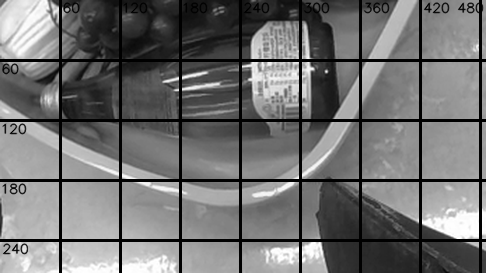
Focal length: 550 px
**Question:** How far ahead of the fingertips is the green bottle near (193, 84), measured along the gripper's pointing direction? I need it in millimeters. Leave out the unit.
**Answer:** 141

